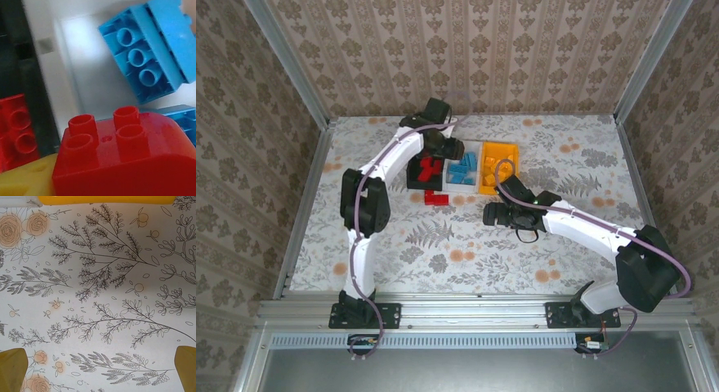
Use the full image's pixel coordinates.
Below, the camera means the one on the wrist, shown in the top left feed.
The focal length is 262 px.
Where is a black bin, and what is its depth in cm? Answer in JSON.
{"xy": [28, 70], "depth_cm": 11.8}
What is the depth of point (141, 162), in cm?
7.2
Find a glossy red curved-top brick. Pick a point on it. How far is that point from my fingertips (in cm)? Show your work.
Where the fingertips would meet: at (139, 165), depth ~ 9.4 cm
Glossy red curved-top brick: at (132, 167), depth ~ 7.2 cm
Ahead = object depth - fingertip depth = 7.2 - 9.4 = -2.2 cm
Right of the fingertips ~ -0.2 cm
Down from the fingertips ~ -0.8 cm
Straight-line distance = sqrt(ahead**2 + right**2 + down**2) = sqrt((-2.2)**2 + (-0.2)**2 + (-0.8)**2) = 2.3 cm
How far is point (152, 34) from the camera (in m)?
0.175
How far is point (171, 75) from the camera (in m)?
0.176
